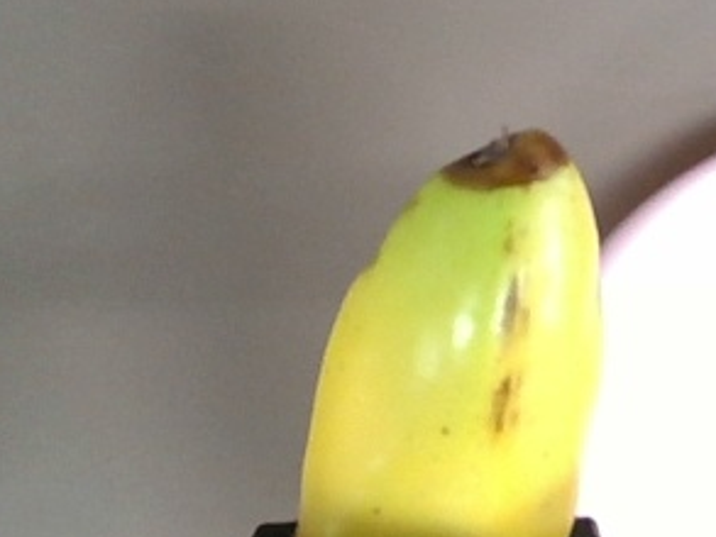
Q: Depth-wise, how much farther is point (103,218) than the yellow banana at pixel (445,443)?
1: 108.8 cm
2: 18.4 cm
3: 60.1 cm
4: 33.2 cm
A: 2
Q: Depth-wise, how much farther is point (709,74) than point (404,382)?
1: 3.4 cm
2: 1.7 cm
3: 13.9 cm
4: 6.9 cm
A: 3
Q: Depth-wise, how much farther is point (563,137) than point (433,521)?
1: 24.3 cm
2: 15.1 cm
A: 2
